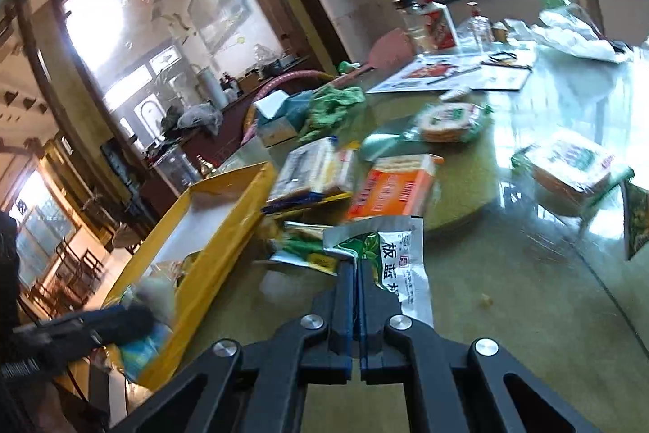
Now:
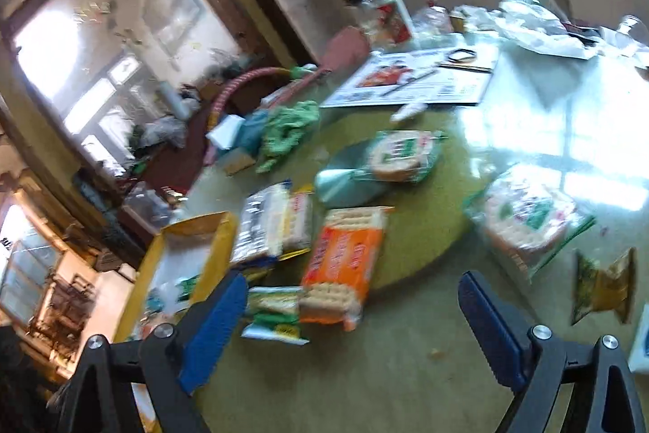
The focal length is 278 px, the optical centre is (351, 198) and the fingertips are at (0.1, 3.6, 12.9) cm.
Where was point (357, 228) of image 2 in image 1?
[407, 170]
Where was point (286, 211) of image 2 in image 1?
[331, 161]
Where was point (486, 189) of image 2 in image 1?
[532, 145]
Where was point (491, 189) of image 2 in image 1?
[537, 144]
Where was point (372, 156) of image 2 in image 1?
[421, 120]
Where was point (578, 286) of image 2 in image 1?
[630, 216]
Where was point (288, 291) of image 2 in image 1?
[326, 227]
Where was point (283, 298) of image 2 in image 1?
[321, 229]
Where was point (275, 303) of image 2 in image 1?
[313, 230]
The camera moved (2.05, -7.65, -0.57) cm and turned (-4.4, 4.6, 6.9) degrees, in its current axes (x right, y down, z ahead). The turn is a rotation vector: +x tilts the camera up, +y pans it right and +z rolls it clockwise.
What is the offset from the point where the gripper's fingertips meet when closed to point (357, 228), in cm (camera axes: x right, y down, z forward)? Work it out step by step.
In image 1: (407, 170)
Lens distortion: small
Without the rotation = (407, 170) rotated by (4.4, -4.6, -6.9) degrees = (380, 144)
Shift in y = 144 - 228 = -84 px
Pixels from centre = 144 - 198 = -54 px
Depth = (focal length × move down - pixels from centre × move ahead) / shift = (278 × (-7.65) - (-54) × (-0.57)) / (-84) = (-2126.7 - 30.78) / (-84) = -2157.48 / (-84) = 25.7 cm
Right of the camera = (x - centre x) × depth / focal length = (357 - 351) × 25.7 / 278 = 0.6 cm
Down from the camera = (y - centre y) × depth / focal length = (228 - 198) × 25.7 / 278 = 2.8 cm
Offset = (right, down, depth) - fingertips = (0.6, 2.8, 25.7) - (0.1, 3.6, 12.9) = (0.5, -0.8, 12.8) cm
Between the fingers? no
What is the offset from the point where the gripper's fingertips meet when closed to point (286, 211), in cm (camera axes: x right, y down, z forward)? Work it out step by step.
In image 1: (331, 161)
Lens distortion: small
Without the rotation = (331, 161) rotated by (4.4, -4.6, -6.9) degrees = (302, 143)
Shift in y = 143 - 211 = -68 px
Pixels from centre = 143 - 198 = -55 px
Depth = (focal length × move down - pixels from centre × move ahead) / shift = (278 × (-7.65) - (-55) × (-0.57)) / (-68) = (-2126.7 - 31.35) / (-68) = -2158.05 / (-68) = 31.7 cm
Right of the camera ≈ -7.7 cm
Down from the camera ≈ 1.5 cm
Offset = (right, down, depth) - fingertips = (-7.7, 1.5, 31.7) - (0.1, 3.6, 12.9) = (-7.8, -2.1, 18.8) cm
Between the fingers? no
